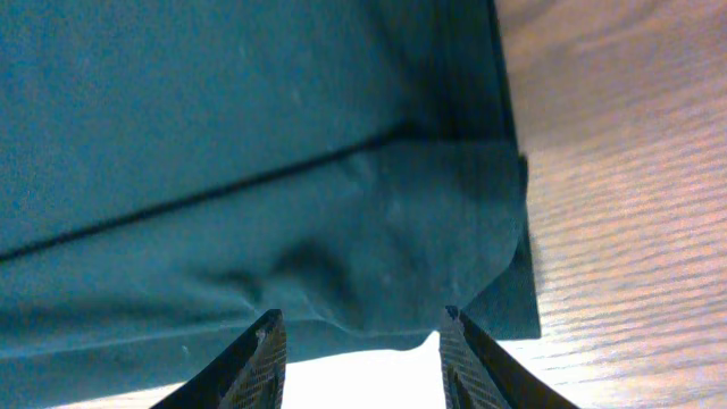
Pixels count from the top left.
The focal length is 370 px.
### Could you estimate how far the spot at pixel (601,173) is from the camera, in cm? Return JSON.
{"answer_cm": 15.2}

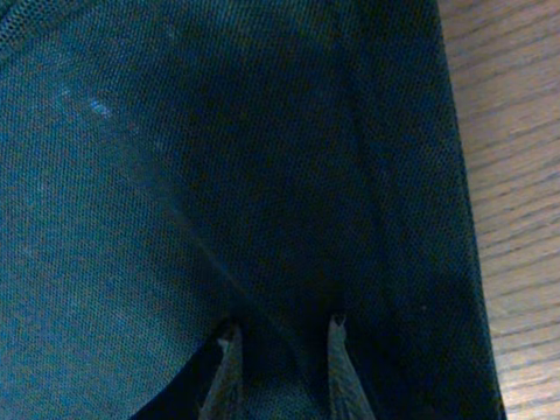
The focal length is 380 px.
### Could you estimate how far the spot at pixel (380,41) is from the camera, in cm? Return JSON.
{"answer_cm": 8.2}

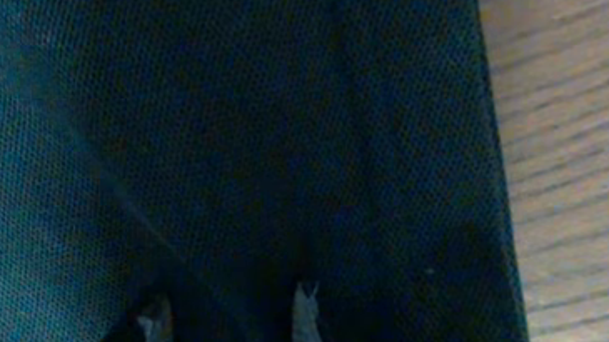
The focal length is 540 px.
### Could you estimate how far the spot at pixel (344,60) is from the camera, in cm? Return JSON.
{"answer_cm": 8.9}

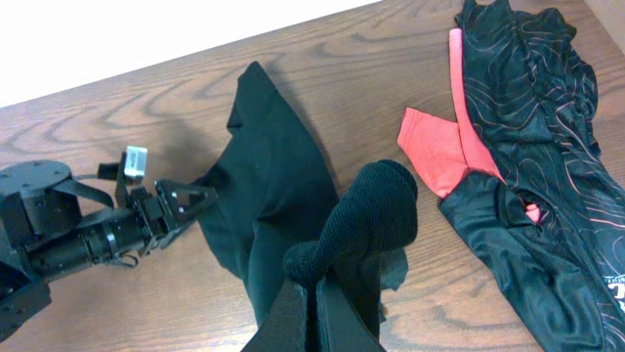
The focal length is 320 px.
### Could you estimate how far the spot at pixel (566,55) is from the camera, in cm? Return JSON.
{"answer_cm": 46.4}

